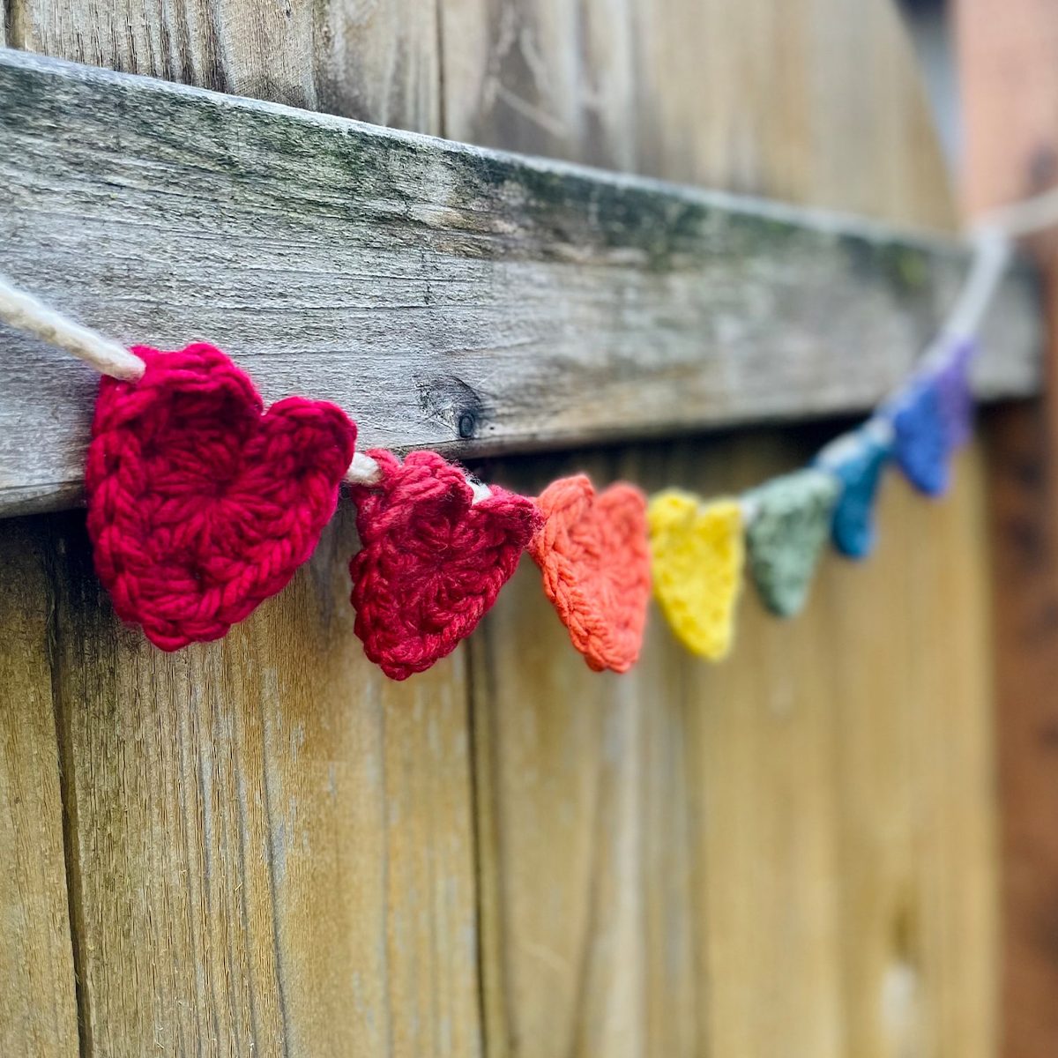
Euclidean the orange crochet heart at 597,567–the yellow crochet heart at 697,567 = 0.058m
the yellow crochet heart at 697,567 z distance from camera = 0.489m
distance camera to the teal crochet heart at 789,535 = 0.528m
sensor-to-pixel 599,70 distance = 0.505m
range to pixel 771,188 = 0.589m
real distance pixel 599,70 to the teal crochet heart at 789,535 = 0.168m
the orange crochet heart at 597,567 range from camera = 0.442m
